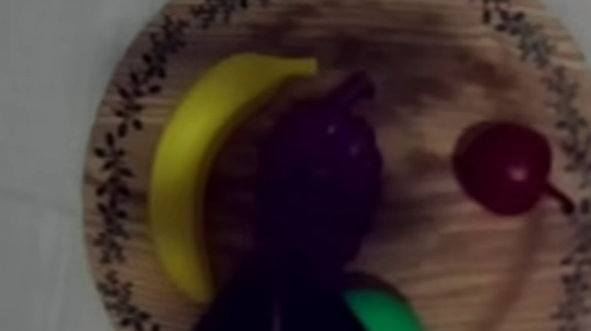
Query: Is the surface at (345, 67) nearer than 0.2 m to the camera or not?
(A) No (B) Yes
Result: (A)
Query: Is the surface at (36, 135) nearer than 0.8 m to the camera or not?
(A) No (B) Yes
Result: (B)
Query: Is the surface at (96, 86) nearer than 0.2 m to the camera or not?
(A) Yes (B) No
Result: (B)
